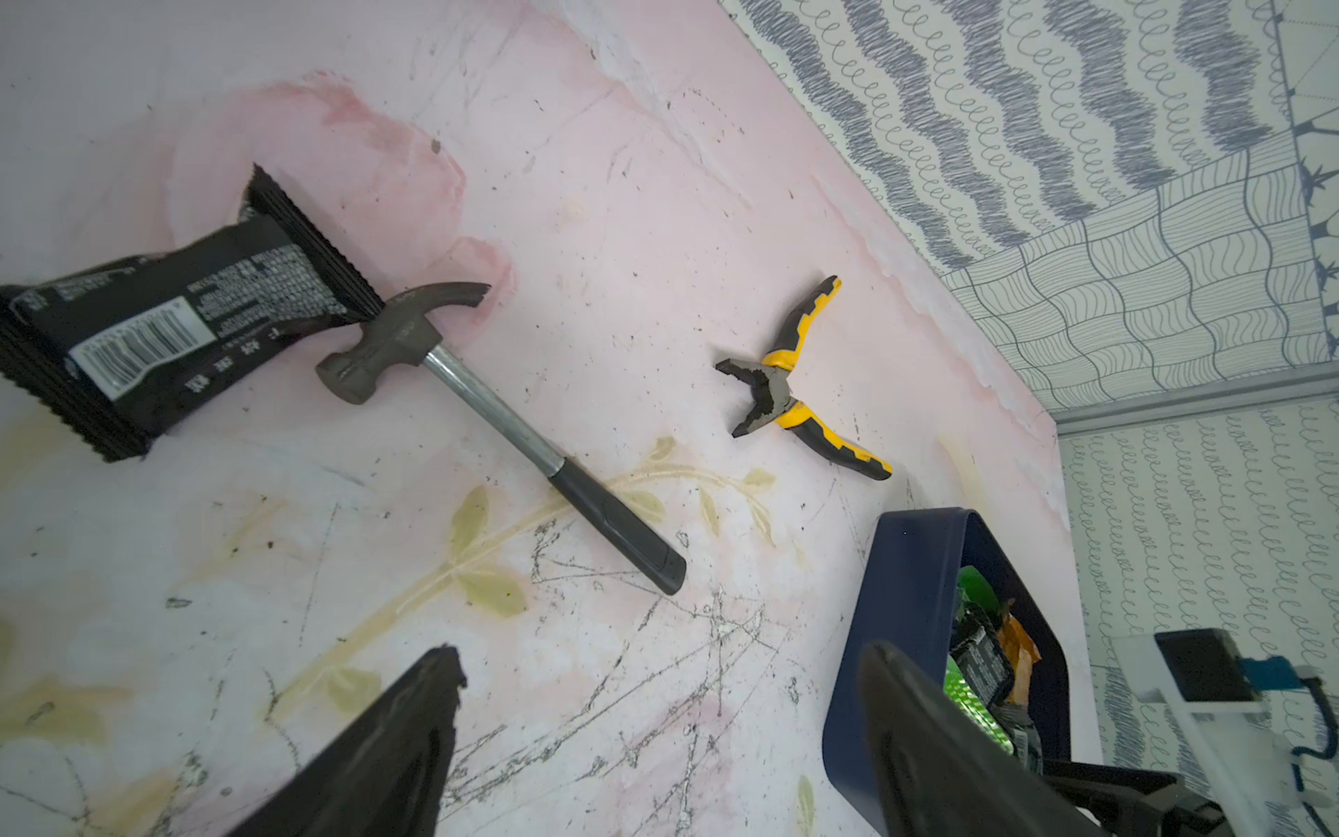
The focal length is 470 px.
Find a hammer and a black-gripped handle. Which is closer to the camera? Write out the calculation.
Hammer: pixel (402, 338), depth: about 16.6 cm
Black-gripped handle: pixel (579, 486), depth: about 19.9 cm
Depths: 16.6 < 19.9
Answer: hammer
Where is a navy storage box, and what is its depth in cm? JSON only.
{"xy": [927, 542], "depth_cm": 31.0}
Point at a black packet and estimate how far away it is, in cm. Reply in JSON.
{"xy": [132, 338], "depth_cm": 12.0}
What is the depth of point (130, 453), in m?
0.121
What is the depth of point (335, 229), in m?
0.174
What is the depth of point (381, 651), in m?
0.156
